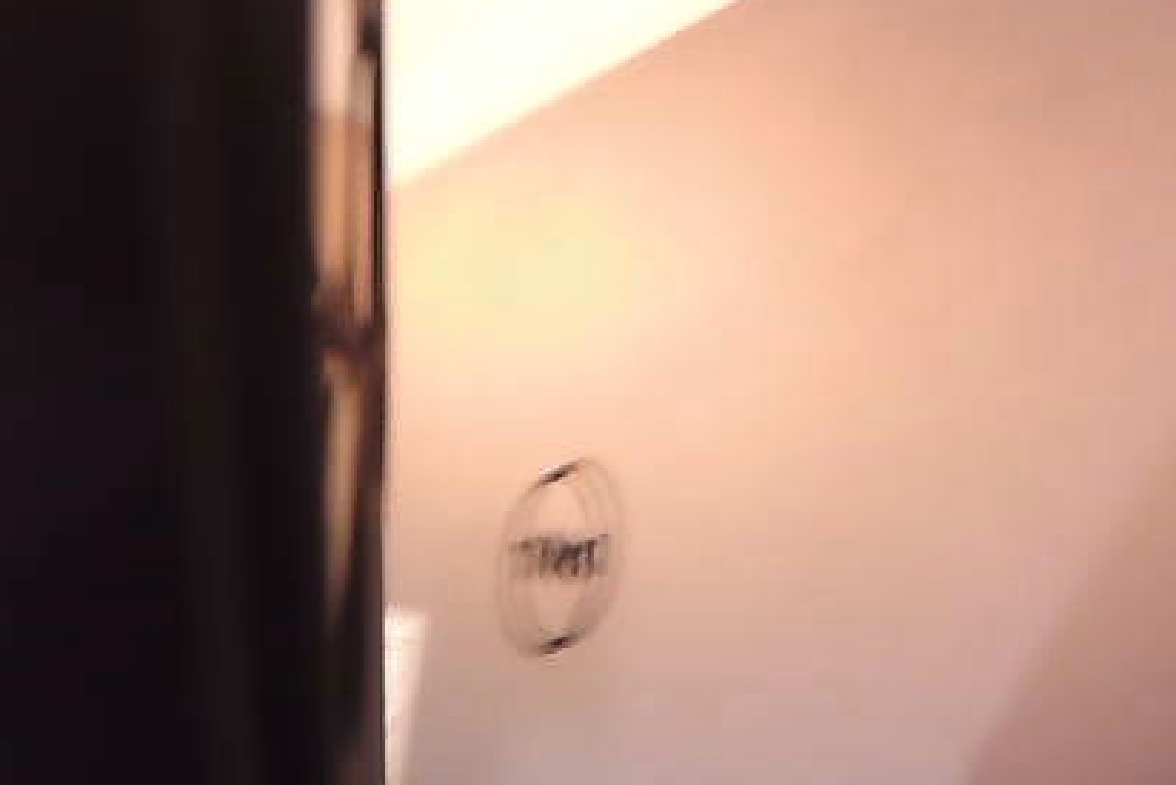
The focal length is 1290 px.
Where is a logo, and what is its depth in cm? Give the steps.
Location: (558, 572)
Opposite edges: (560, 466), (560, 649)
Apparent size = 649 − 466 = 183 px
Real size ≈ 3.9 cm
Depth = focal length × real size ÷ apparent size = 1290 × 3.9 ÷ 183 = 27.5 cm
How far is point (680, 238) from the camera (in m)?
0.263
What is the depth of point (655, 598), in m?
0.245
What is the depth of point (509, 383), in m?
0.317
